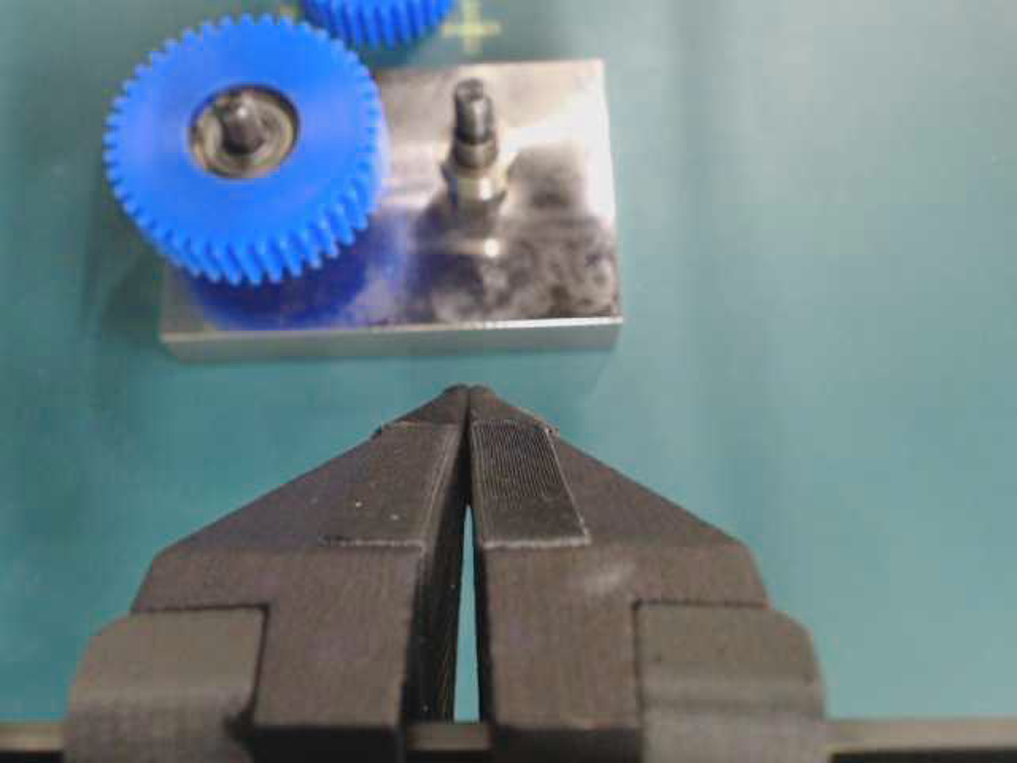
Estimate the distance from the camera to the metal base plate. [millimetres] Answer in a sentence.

I'd say 315 millimeters.

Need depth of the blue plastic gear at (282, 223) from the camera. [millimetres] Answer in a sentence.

I'd estimate 276 millimeters.

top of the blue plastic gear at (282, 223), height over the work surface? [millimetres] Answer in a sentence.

Its top is 63 millimeters up.

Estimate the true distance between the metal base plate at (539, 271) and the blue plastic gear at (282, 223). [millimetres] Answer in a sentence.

That's roughly 82 millimeters.

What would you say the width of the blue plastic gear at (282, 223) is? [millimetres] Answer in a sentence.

It measures about 79 millimeters.

